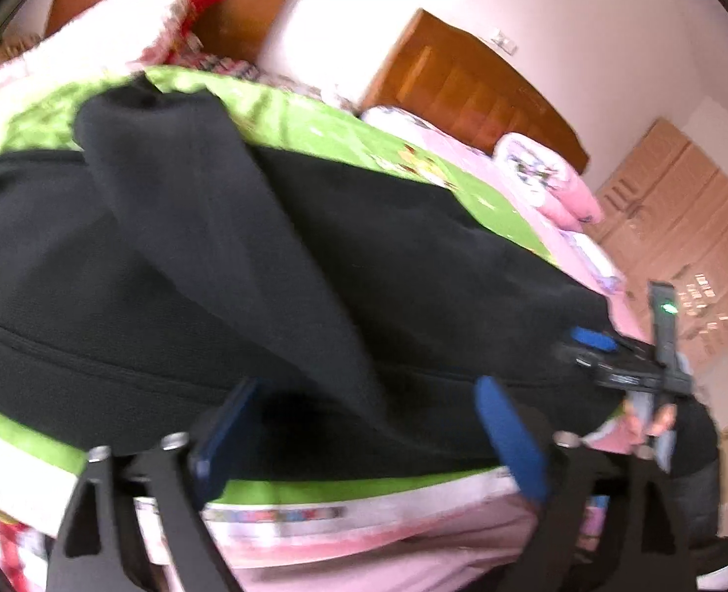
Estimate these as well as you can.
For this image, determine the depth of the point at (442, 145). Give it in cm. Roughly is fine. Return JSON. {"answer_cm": 115}
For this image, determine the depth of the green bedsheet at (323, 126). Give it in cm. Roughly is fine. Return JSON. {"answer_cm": 41}
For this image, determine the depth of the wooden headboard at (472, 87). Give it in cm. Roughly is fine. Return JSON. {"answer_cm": 132}
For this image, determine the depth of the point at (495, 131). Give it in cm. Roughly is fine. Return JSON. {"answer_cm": 153}
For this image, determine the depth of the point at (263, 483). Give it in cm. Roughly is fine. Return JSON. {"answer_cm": 11}
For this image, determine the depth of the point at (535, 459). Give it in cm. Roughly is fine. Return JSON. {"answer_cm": 6}
